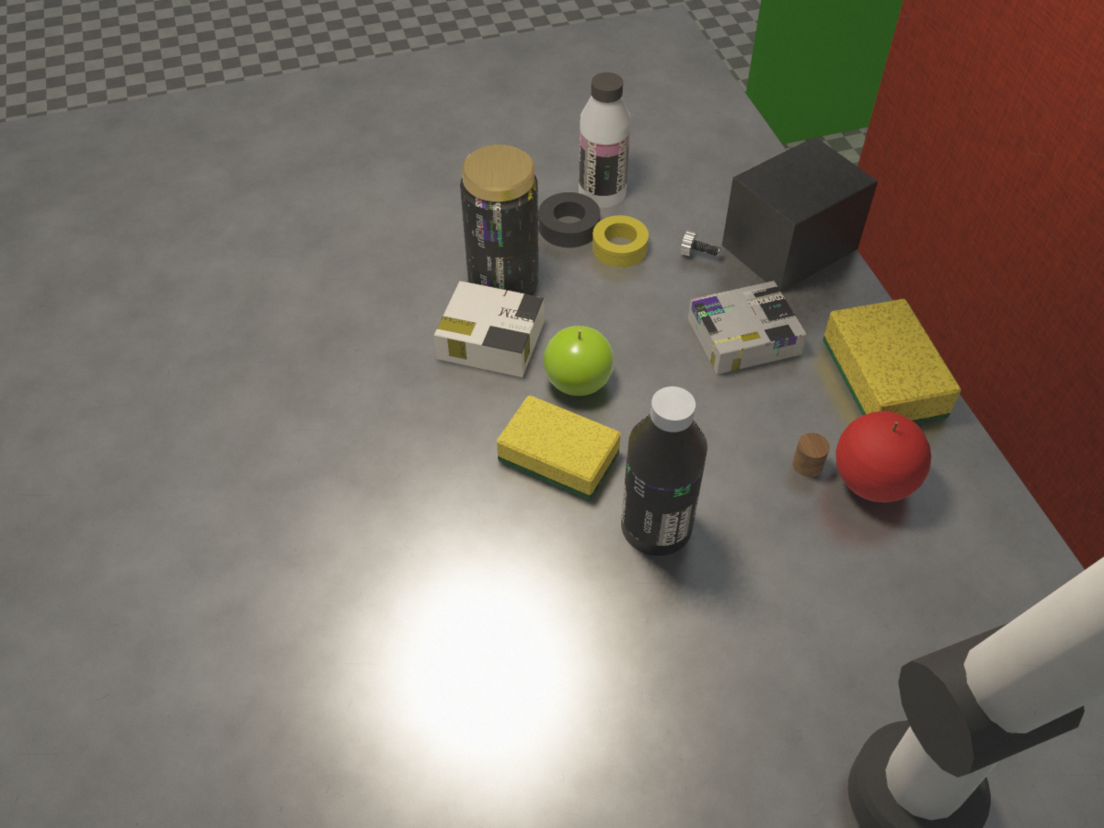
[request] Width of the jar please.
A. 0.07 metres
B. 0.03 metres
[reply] A
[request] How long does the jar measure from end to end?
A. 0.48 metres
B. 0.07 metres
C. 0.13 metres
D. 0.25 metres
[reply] C
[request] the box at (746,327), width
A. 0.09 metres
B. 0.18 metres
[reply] A
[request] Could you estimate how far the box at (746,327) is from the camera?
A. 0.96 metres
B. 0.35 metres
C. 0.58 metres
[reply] A
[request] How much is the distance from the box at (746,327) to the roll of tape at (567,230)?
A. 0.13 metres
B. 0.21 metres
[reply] B
